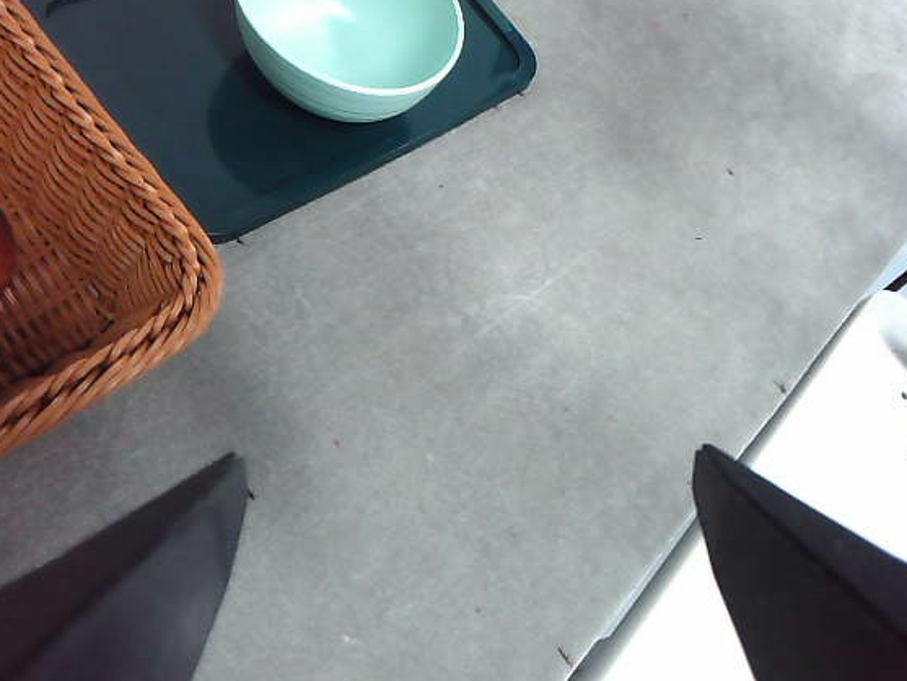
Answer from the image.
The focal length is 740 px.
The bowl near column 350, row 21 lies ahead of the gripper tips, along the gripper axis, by 36.7 centimetres.
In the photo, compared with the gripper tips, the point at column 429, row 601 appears lower.
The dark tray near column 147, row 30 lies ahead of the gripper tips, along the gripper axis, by 31.3 centimetres.
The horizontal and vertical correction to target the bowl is 7.4 centimetres left and 6.7 centimetres up.
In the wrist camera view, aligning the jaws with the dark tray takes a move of 17.4 centimetres left and 6.3 centimetres up.
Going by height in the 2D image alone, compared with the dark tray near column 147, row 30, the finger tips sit lower.
